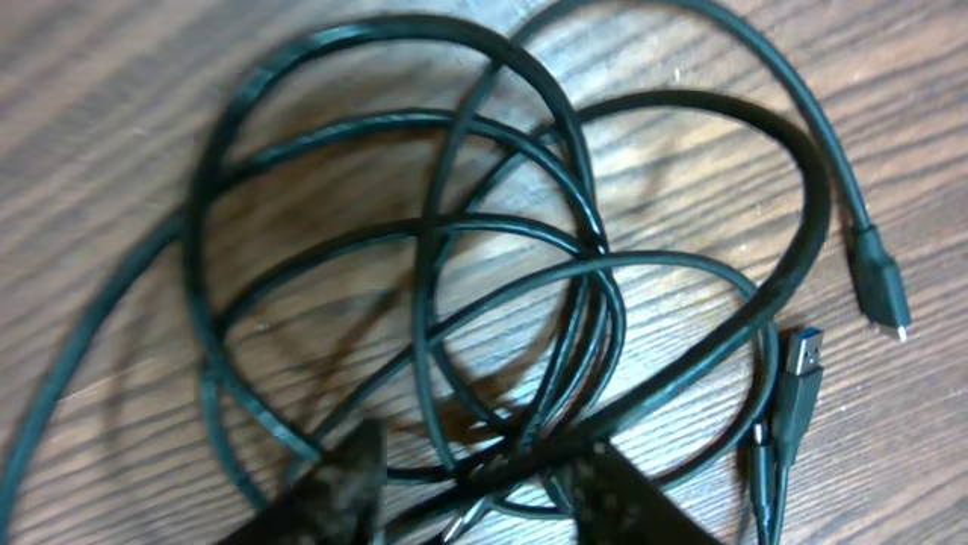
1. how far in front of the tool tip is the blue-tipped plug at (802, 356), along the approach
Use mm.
59 mm or so.
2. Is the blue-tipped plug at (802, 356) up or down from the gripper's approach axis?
You'd move down.
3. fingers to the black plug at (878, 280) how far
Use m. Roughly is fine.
Looks like 0.14 m.
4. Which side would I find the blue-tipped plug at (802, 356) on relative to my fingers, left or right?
Pretty sure it's right.
